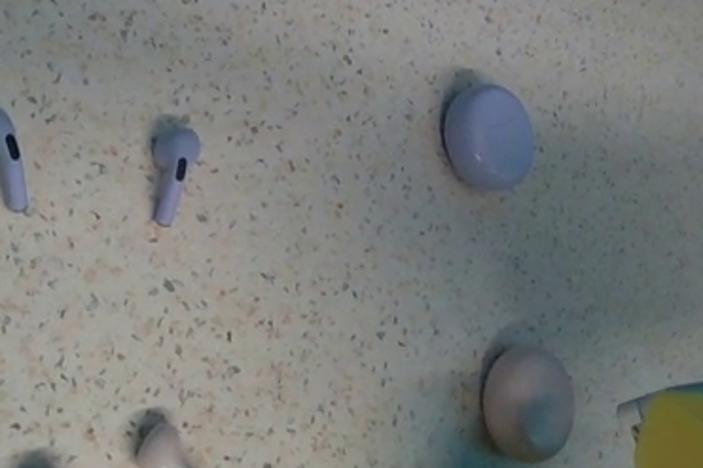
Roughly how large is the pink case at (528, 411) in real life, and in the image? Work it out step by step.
True size ≈ 4.8 cm
Edge pixels: (528, 347), (528, 461)
Apparent size = 461 - 347 = 114 px
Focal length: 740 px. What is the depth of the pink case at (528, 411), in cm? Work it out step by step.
Depth = focal length · true size / apparent size = 740 · 4.8 / 114 = 31.2 cm
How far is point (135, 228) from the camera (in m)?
0.243
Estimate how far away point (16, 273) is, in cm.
21.9
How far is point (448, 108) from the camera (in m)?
0.341
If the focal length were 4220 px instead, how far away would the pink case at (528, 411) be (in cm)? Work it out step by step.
Depth = focal length · true size / apparent size = 4220 · 4.8 / 114 = 177.7 cm
